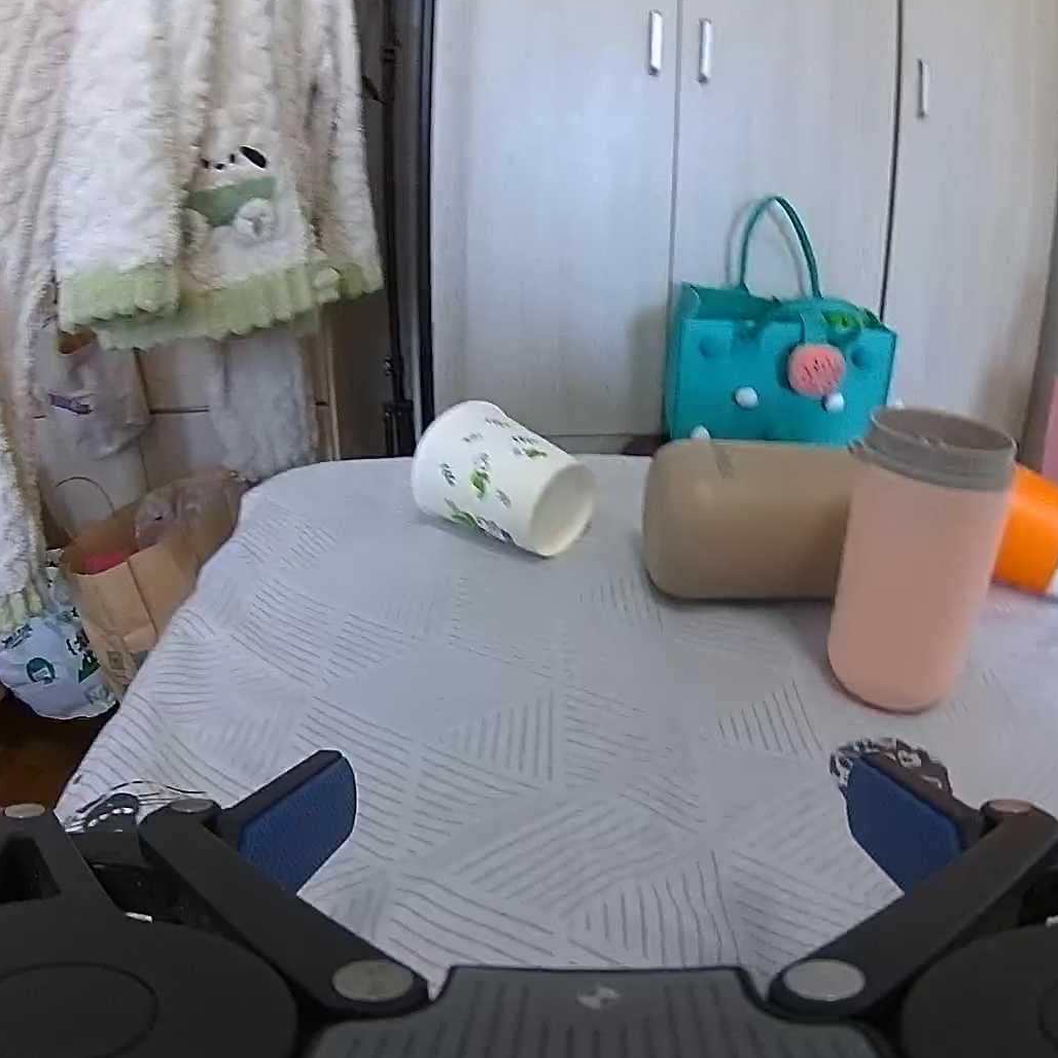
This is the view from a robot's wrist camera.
Query: Would a hand coming straight in from the left edge of the frame pass the white leaf-print paper cup's horizontal position before reaching the beige tumbler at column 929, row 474's?
Result: yes
Query: If someone at the camera is told to take the leftmost of the two, which do they pick, the white leaf-print paper cup or the beige tumbler?
Result: the white leaf-print paper cup
Query: If the white leaf-print paper cup were picked up and set down right beside the beige tumbler, would it have moved mostly away from the camera or toward the camera?
Result: toward the camera
Query: If a depth image from this camera shows near things brighter, would the white leaf-print paper cup appear darker than the beige tumbler?
Result: yes
